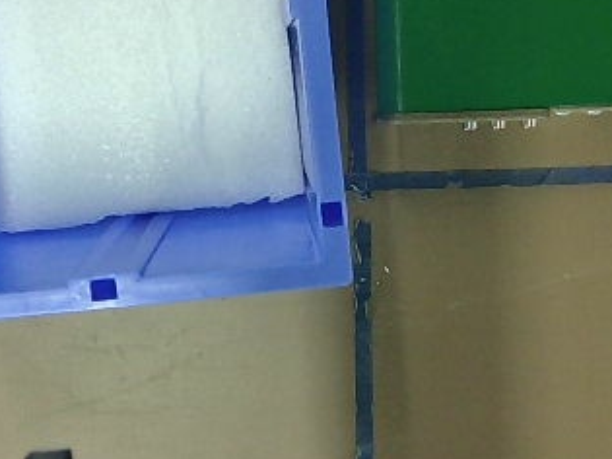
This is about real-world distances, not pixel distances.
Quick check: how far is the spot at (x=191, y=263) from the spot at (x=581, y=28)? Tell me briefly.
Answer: 21.1 cm or so.
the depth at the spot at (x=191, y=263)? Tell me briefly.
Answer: 38.1 cm, roughly.
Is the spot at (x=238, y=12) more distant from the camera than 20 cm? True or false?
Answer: True
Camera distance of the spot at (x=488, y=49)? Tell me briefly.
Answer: Roughly 41.8 cm.
